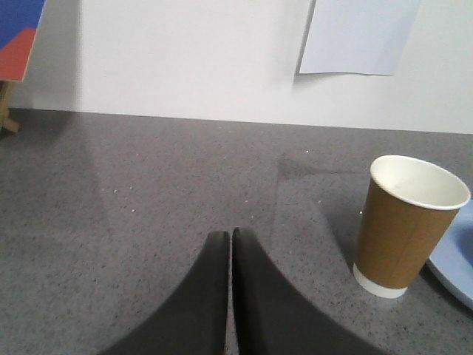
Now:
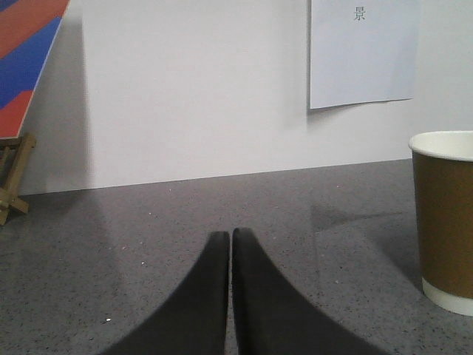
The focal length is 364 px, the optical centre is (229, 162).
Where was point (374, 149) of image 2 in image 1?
[347, 116]
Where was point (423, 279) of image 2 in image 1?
[354, 264]
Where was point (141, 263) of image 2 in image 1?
[132, 210]
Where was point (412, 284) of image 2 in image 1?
[345, 263]
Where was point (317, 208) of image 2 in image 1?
[286, 174]
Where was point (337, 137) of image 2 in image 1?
[317, 100]
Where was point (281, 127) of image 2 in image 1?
[268, 83]
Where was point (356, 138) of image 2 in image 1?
[334, 104]
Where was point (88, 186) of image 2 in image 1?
[76, 108]
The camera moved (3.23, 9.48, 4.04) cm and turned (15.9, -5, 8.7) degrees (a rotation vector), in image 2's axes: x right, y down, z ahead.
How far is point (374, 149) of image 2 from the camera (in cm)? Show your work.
Match in image 1: (347, 116)
Lens distortion: small
Corrected for the turn = (347, 116) rotated by (-15.9, 5, -8.7) degrees = (382, 197)
Parallax in y = 197 - 149 = 48 px
Pixels from centre = 197 - 162 = 35 px
Depth = (focal length × move down - pixels from centre × move ahead) / parallax = (364 × 9.48 - 35 × 4.04) / 48 = (3450.72 - 141.4) / 48 = 3309.32 / 48 = 68.9 cm
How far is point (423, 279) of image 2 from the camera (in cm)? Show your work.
Match in image 1: (354, 264)
Lens distortion: small
Corrected for the turn = (354, 264) rotated by (-15.9, 5, -8.7) degrees = (434, 364)
Parallax in y = 364 - 279 = 85 px
Pixels from centre = 364 - 162 = 202 px
Depth = (focal length × move down - pixels from centre × move ahead) / parallax = (364 × 9.48 - 202 × 4.04) / 85 = (3450.72 - 816.08) / 85 = 2634.64 / 85 = 31.0 cm
